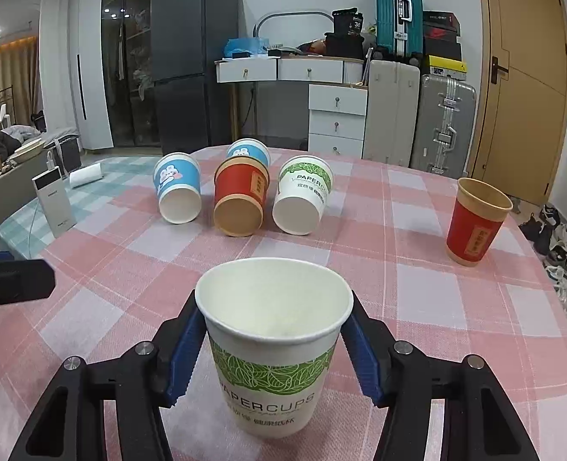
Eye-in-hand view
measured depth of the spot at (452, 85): 107.5 centimetres.
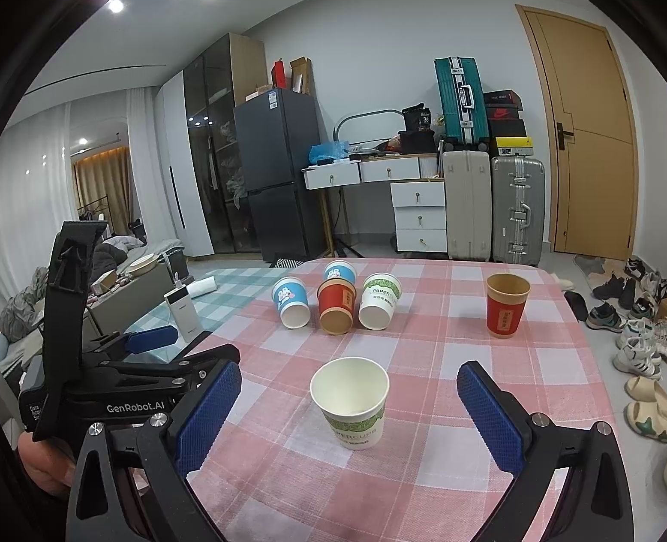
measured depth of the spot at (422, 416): 25.5 centimetres.
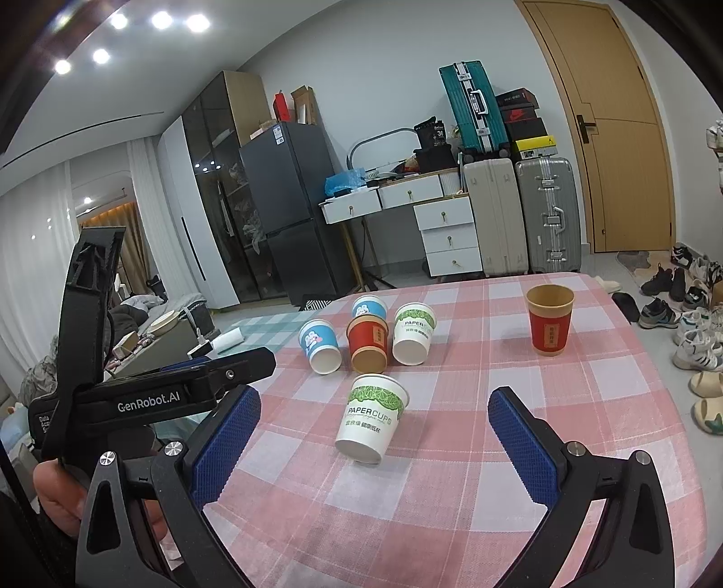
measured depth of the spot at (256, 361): 15.4 centimetres.
